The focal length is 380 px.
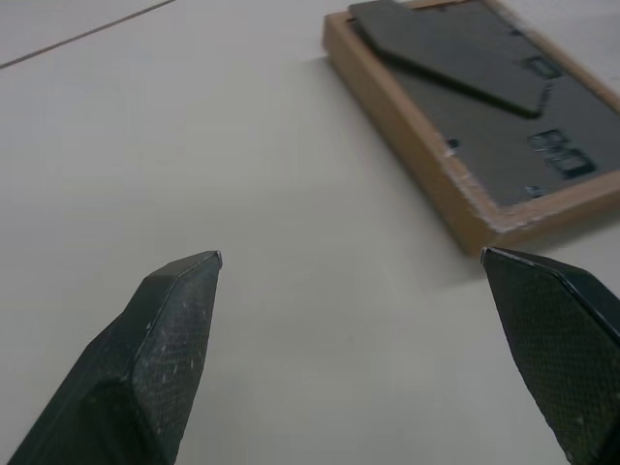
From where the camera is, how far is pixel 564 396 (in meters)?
0.07

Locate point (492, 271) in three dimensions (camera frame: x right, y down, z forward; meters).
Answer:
(0.046, 0.010, 0.096)

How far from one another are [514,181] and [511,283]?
0.328 ft

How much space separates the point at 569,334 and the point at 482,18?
24.6 centimetres

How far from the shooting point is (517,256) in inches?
3.39

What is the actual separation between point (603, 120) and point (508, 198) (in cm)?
9.4

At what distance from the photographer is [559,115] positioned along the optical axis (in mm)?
202

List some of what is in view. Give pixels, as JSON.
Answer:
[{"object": "easel stand", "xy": [455, 53]}]

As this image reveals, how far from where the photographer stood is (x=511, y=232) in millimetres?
155

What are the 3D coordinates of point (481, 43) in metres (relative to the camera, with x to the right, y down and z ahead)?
(0.105, -0.116, 0.230)

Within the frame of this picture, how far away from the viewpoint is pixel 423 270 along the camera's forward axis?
15.9cm

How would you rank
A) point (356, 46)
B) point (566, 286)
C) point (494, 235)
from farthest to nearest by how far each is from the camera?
1. point (356, 46)
2. point (494, 235)
3. point (566, 286)

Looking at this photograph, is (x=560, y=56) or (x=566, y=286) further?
(x=560, y=56)

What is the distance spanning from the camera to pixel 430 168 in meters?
0.17

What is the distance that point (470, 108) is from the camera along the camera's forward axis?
19.6 centimetres

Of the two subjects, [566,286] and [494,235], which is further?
[494,235]

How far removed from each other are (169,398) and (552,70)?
0.861ft

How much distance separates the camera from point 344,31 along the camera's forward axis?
0.713 feet
